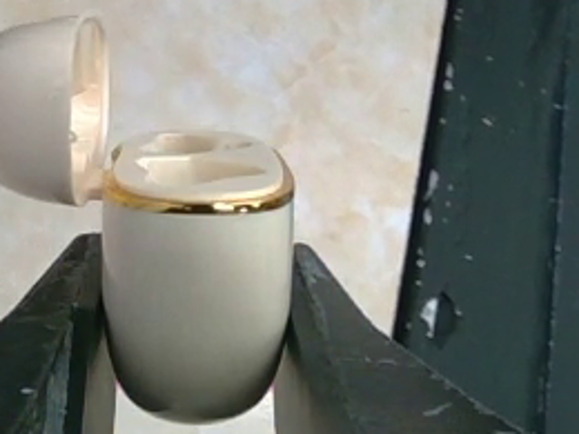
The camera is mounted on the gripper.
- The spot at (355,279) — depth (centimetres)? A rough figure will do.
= 41
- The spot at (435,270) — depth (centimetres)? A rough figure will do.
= 42
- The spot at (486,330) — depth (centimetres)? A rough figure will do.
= 42
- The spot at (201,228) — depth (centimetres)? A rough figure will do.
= 10
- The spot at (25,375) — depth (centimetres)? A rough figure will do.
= 9
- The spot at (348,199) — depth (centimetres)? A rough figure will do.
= 43
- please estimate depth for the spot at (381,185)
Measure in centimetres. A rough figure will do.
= 44
